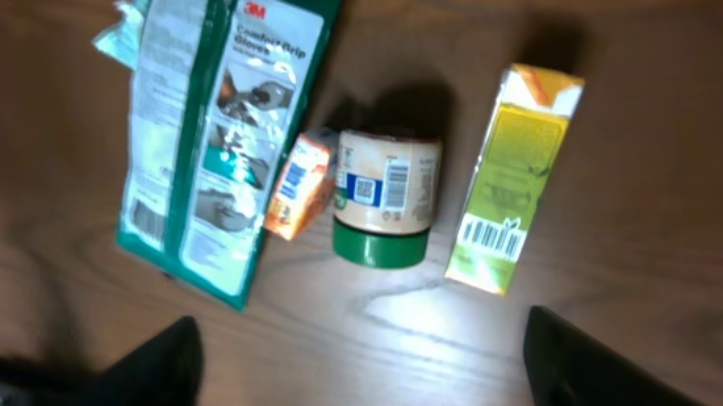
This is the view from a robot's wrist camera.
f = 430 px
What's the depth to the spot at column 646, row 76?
10.2 inches
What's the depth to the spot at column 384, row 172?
9.9 inches
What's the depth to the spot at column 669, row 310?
11.3 inches
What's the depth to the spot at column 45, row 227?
17.6 inches
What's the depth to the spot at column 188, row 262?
14.9 inches
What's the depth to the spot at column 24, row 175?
17.2 inches
